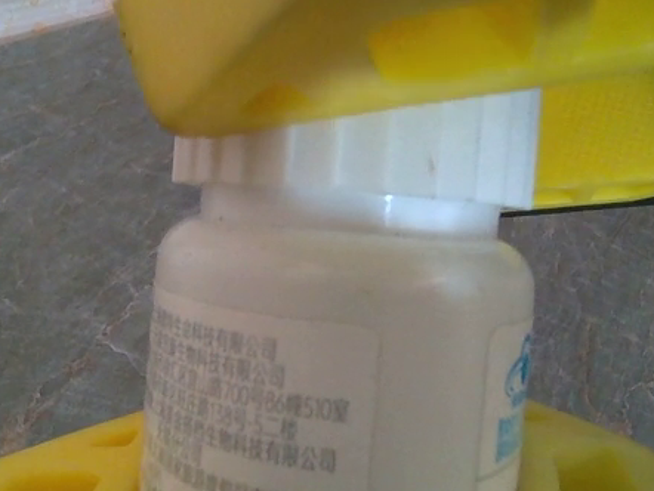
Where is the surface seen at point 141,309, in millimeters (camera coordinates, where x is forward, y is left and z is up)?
(310, 99, -34)

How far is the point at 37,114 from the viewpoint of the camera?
1.380 feet

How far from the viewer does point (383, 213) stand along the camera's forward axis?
0.056 meters

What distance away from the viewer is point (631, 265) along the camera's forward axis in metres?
0.383

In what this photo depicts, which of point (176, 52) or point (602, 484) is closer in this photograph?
point (176, 52)

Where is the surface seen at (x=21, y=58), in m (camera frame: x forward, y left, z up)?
(0.474, 0.258, 0.158)

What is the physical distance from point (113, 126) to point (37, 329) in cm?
18.3

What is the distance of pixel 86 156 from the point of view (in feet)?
1.293

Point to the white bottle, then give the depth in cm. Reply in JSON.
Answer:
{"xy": [336, 343], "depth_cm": 5.3}

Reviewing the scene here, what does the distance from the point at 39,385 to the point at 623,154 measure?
0.271m

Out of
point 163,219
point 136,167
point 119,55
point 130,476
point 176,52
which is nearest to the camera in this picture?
point 176,52

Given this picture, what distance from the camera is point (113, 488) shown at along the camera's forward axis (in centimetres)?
6.7

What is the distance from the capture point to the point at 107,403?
10.67 inches

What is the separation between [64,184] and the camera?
1.216 ft

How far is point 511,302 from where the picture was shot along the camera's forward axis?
2.32 inches

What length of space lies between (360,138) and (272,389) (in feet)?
0.081

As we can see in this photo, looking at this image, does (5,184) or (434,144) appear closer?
(434,144)

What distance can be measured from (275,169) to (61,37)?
21.15 inches

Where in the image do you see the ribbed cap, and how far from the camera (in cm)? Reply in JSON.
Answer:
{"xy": [351, 150], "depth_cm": 5.4}
